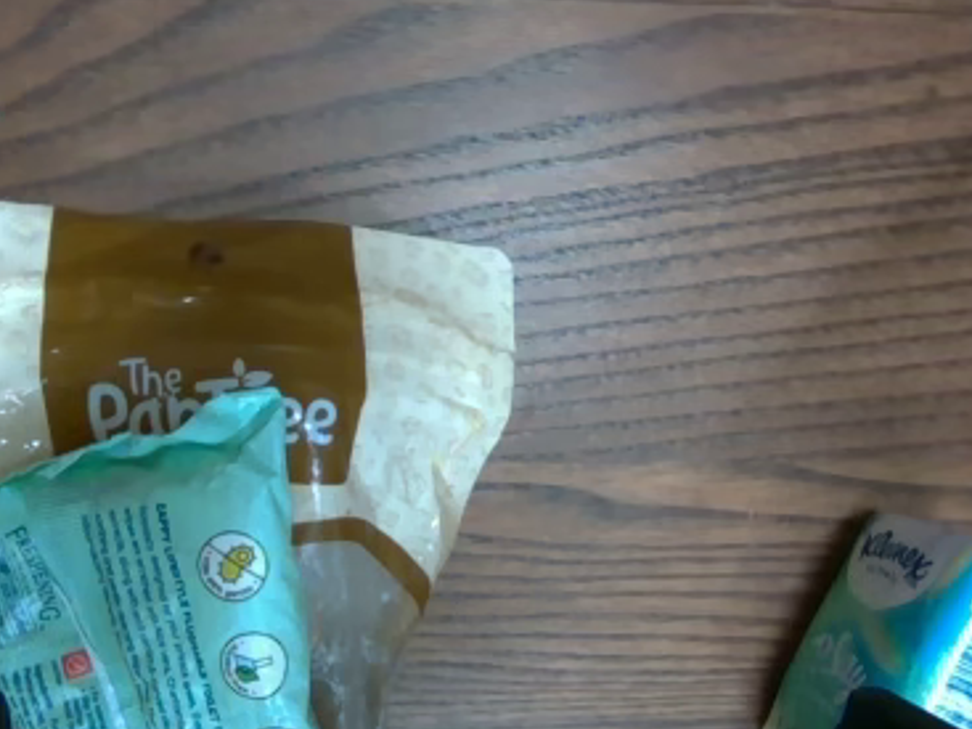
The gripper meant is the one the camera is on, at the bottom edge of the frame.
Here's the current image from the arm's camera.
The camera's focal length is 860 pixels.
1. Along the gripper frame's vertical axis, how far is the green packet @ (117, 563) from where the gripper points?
0.021 meters down
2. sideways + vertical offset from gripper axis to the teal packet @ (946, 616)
0.122 meters right and 0.053 meters down
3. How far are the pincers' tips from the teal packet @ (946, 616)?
0.158 meters
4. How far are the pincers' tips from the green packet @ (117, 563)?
0.083 meters
